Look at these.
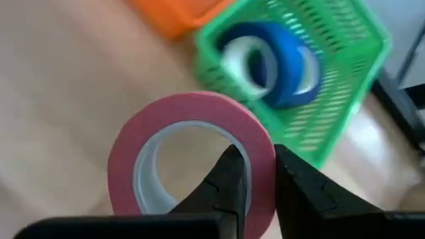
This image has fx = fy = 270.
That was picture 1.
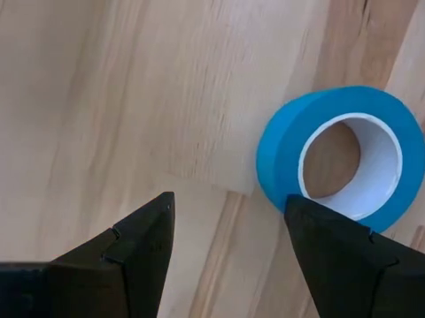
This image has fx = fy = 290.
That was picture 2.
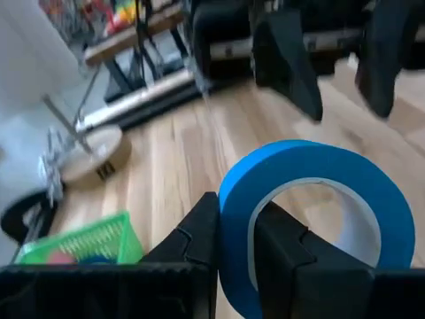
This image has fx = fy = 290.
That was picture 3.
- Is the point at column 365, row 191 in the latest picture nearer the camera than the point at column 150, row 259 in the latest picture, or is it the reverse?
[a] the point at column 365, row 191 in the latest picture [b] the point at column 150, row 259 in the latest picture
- [b] the point at column 150, row 259 in the latest picture
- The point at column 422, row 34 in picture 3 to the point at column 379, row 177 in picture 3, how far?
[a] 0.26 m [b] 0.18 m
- [b] 0.18 m
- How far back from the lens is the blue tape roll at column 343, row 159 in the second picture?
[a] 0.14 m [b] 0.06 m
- [a] 0.14 m
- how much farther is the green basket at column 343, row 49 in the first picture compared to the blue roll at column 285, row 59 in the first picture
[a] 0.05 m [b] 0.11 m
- [a] 0.05 m
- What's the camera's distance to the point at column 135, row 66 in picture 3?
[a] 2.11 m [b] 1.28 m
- [a] 2.11 m
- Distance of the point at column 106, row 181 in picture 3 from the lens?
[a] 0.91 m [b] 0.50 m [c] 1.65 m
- [b] 0.50 m
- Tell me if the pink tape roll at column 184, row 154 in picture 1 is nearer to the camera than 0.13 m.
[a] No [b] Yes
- [a] No
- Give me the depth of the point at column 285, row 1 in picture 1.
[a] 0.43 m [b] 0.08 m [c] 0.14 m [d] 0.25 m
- [d] 0.25 m
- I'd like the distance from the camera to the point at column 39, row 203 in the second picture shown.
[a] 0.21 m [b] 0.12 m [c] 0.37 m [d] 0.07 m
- [b] 0.12 m
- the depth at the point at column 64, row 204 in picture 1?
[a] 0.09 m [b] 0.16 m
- [b] 0.16 m
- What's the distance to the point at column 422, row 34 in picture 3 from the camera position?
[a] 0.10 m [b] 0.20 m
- [b] 0.20 m
